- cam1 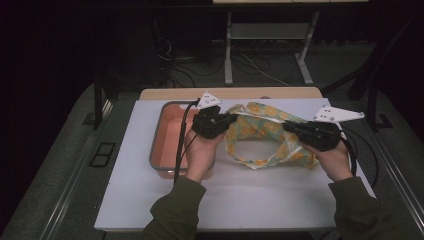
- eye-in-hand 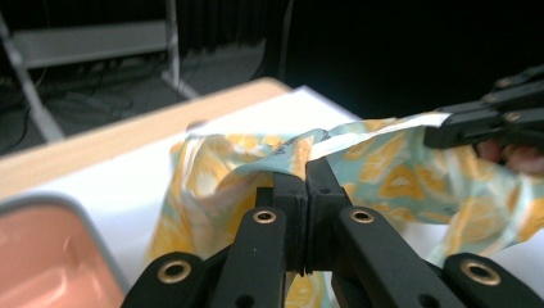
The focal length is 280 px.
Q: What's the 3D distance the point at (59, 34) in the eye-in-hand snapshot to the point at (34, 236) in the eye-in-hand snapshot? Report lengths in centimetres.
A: Around 129.0 cm, point to point.
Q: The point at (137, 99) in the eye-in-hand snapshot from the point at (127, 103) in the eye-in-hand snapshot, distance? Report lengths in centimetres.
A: approx 5.6 cm
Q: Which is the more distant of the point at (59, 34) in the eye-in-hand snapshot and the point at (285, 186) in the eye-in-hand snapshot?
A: The more distant is the point at (59, 34) in the eye-in-hand snapshot.
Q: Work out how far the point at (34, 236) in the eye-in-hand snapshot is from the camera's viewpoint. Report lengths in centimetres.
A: About 20.5 cm.
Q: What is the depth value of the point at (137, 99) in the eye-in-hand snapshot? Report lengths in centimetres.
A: I'd estimate 140.8 cm.
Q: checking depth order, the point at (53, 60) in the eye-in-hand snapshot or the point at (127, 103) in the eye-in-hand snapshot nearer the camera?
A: Should be the point at (53, 60) in the eye-in-hand snapshot.
